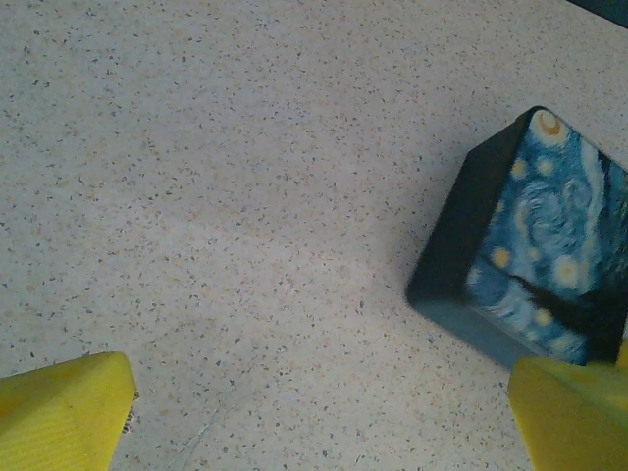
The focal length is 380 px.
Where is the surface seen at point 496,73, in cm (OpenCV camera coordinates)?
(18.8, -16.7, 39.1)

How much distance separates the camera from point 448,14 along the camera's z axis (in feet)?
1.281

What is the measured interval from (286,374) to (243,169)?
15.2 cm

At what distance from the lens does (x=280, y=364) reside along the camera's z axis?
10.37 inches

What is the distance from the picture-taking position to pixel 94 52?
276 millimetres

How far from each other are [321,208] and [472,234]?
0.366 ft

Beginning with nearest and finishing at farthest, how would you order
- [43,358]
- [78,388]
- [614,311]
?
1. [78,388]
2. [43,358]
3. [614,311]

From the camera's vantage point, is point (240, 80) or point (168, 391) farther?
point (240, 80)

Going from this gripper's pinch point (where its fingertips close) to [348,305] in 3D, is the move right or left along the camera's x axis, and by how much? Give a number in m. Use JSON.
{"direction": "right", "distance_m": 0.025}

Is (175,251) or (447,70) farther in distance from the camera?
(447,70)

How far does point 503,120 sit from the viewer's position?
1.240 feet

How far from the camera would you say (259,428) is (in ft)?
0.821

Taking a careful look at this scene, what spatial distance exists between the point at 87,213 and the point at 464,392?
0.305 m

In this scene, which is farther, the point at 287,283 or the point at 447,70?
the point at 447,70

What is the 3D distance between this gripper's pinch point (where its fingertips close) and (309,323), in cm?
18.5

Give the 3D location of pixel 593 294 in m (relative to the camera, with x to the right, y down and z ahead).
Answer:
(0.193, 0.041, 0.262)

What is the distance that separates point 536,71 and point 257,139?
32.3cm

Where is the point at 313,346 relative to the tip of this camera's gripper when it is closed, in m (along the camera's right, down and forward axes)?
(-0.002, 0.046, 0.180)

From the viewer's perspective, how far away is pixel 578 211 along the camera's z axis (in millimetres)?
274

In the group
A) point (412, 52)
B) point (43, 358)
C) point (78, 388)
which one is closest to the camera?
point (78, 388)

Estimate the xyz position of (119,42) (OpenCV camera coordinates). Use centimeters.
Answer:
(-14.6, -14.4, 28.3)

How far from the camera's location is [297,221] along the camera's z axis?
0.956 feet

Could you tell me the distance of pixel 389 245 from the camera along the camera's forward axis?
0.309 meters

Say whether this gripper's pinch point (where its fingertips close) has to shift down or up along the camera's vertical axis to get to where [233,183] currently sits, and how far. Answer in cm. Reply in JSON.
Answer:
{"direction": "up", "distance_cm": 7.2}

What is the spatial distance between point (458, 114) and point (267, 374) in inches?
11.38

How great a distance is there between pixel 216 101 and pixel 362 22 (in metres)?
0.166

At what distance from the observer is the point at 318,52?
332 mm
